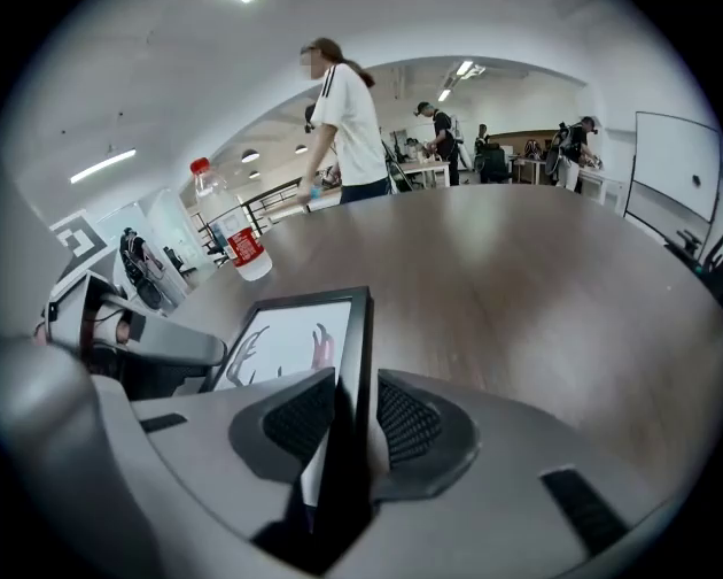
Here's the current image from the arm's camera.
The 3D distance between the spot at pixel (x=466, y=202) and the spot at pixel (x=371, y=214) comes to 22.4 centimeters.
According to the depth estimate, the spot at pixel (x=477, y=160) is 250.9 centimeters from the camera.
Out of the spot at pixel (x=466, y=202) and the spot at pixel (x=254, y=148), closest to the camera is the spot at pixel (x=466, y=202).
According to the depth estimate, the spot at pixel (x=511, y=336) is 10.2 centimeters from the camera.
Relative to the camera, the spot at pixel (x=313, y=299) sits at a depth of 17.9 centimeters.
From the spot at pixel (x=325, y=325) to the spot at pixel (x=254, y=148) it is 553.3 centimeters.
